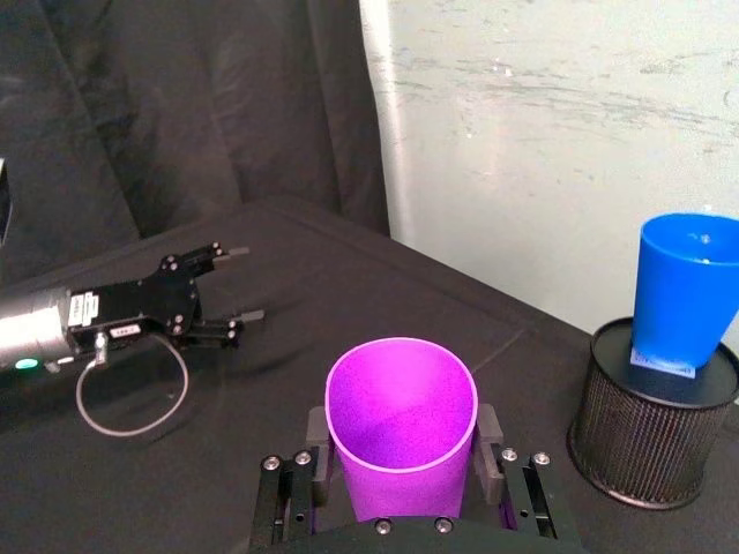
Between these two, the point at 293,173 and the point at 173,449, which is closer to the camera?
the point at 173,449

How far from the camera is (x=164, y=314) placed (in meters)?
0.369

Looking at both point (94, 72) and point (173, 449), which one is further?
point (94, 72)

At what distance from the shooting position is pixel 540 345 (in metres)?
0.446

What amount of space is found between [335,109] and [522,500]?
33.13 inches

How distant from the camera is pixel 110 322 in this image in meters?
0.359

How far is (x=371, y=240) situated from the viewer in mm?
674

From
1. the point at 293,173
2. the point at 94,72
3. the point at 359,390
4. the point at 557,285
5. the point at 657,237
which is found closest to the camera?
the point at 359,390

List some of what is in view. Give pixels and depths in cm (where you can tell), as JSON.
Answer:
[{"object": "black mesh pen holder", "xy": [649, 436]}, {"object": "blue cup", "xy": [684, 294], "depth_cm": 24.7}]

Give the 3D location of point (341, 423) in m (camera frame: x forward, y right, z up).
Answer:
(0.165, -0.010, -0.053)

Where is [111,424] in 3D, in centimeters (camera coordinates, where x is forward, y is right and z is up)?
(41.8, -23.8, -13.6)

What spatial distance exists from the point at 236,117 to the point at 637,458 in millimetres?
767

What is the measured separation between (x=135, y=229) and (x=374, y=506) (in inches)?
29.50

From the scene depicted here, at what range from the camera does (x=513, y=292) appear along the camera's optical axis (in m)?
0.905

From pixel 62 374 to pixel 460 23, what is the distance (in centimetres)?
76.6

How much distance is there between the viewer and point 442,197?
968 mm

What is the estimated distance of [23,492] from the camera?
368mm

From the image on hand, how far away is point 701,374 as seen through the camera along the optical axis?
274mm
